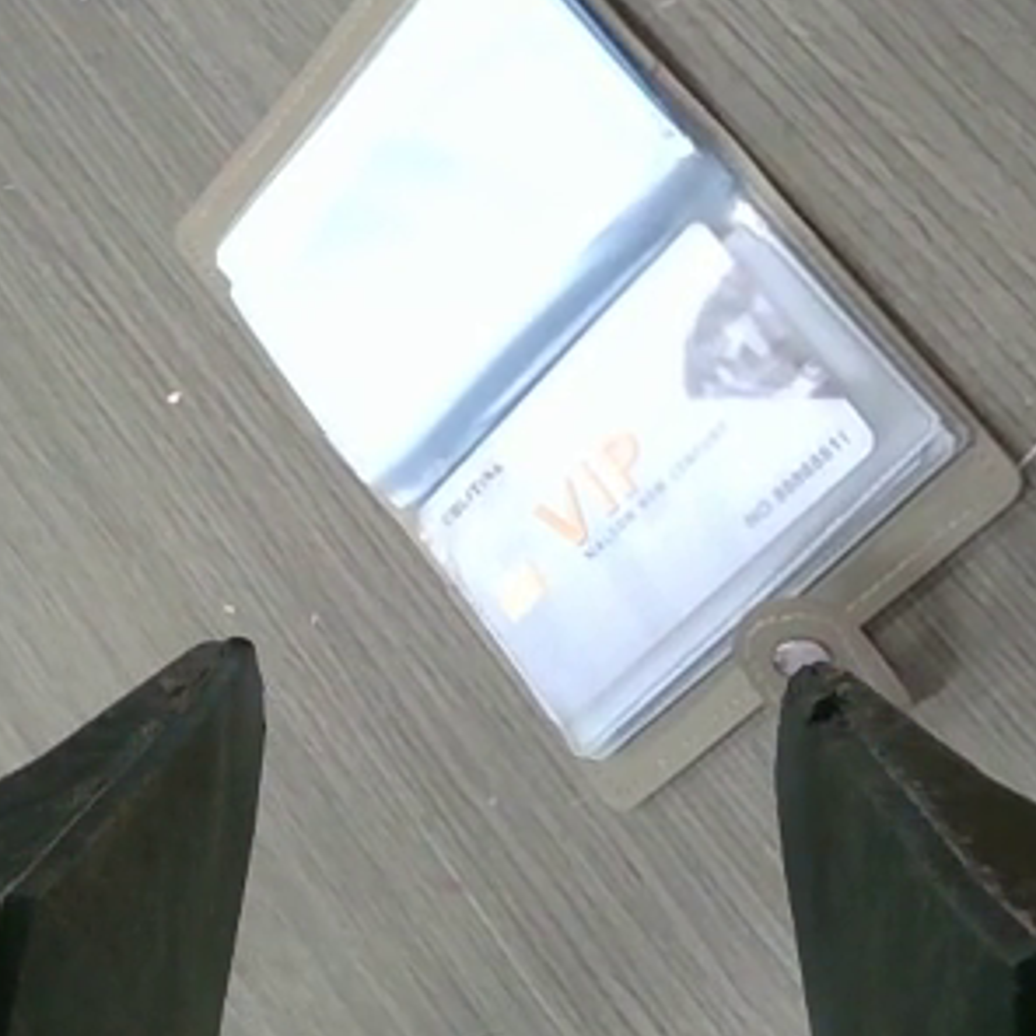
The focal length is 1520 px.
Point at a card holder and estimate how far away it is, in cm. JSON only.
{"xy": [593, 334], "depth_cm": 28.4}
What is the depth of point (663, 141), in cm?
27.0
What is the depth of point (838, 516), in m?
0.263
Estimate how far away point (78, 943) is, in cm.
9.3
